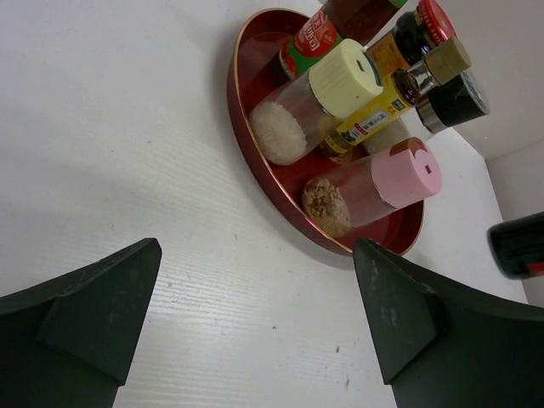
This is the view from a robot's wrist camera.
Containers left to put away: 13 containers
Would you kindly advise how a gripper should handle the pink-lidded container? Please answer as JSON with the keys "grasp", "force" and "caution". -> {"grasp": "around the sides of the clear body", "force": "gentle but firm", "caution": "keep it upright and avoid knocking the neighbouring containers"}
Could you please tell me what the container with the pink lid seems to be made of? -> Its body seems to be made of clear glass or plastic, with a lid that looks like plastic.
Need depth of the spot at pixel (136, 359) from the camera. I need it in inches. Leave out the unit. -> 7
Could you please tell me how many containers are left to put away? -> 13 containers are left.
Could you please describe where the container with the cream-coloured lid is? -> It is standing in the red round-edged tray, next to a bottle with a yellow label.
